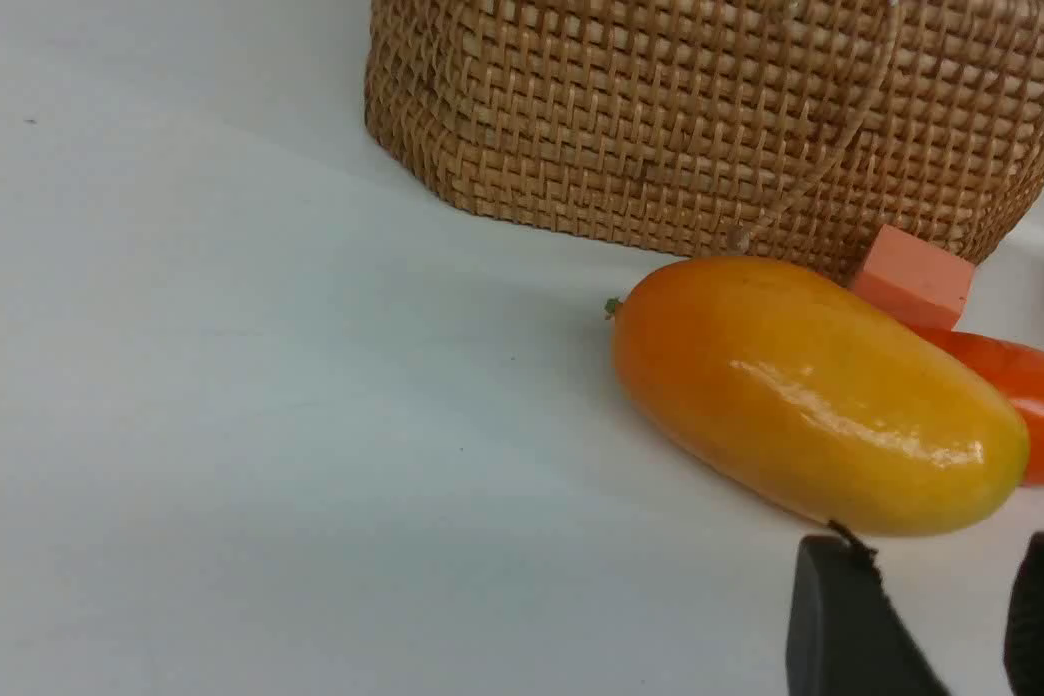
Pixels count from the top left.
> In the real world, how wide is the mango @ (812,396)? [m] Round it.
0.06 m
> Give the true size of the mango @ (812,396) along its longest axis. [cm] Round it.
11 cm
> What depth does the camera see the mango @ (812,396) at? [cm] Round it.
23 cm
